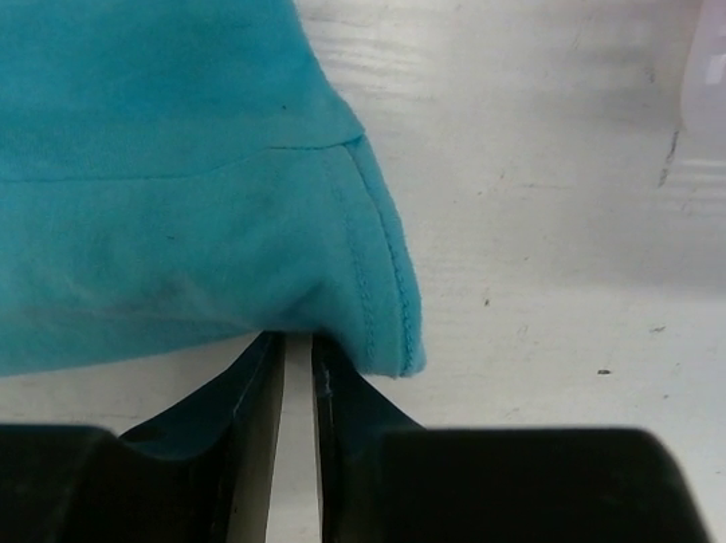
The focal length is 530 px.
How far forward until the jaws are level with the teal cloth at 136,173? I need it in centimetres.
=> 2 cm
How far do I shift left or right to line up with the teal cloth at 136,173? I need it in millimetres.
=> 39 mm to the left
